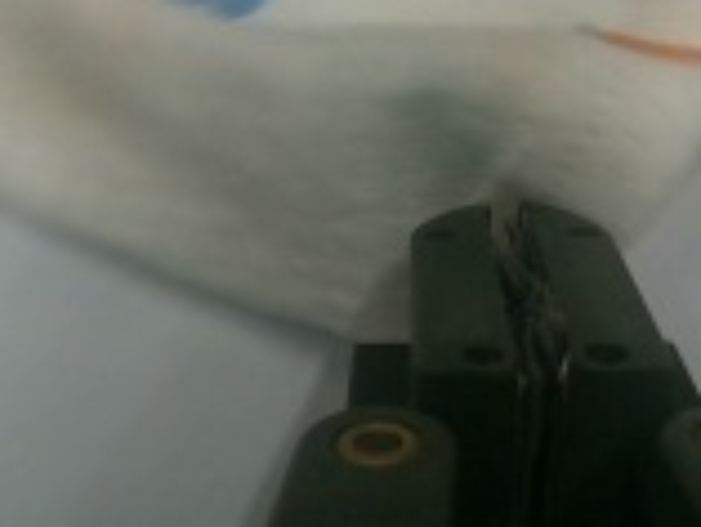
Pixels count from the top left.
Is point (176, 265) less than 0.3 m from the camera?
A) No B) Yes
B)
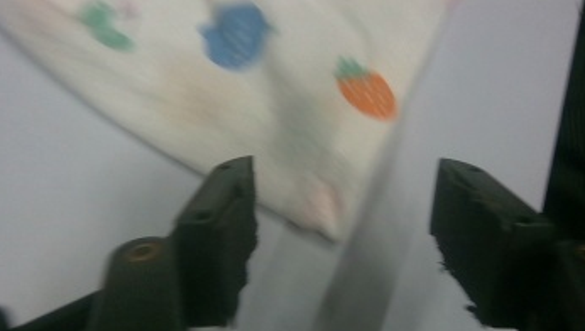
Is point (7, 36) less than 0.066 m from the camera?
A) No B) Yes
A)
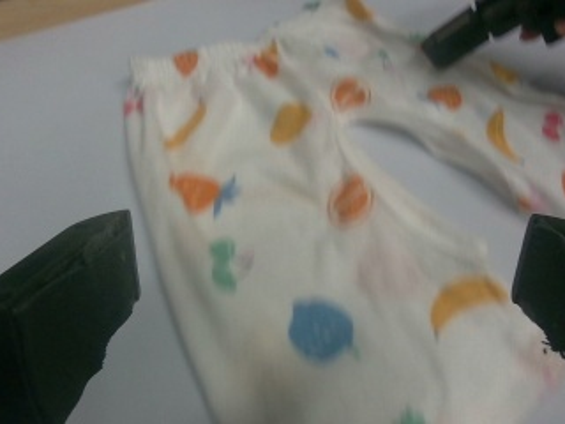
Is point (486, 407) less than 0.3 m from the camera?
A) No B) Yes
B)
